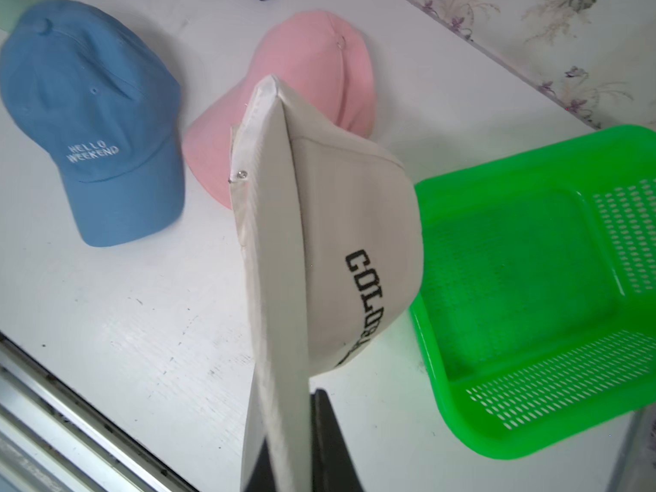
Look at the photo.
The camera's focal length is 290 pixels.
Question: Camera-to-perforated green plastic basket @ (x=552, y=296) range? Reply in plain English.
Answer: It's roughly 43.8 cm from the lens.

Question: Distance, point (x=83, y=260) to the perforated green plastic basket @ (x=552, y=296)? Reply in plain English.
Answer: Close to 62.9 cm.

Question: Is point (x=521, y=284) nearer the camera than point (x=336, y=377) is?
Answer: nope

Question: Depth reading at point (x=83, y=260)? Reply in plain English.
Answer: I'd say 33.8 cm.

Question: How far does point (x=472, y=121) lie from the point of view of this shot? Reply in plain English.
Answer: Somewhere near 46.6 cm.

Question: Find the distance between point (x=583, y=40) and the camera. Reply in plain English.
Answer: 44.9 cm or so.

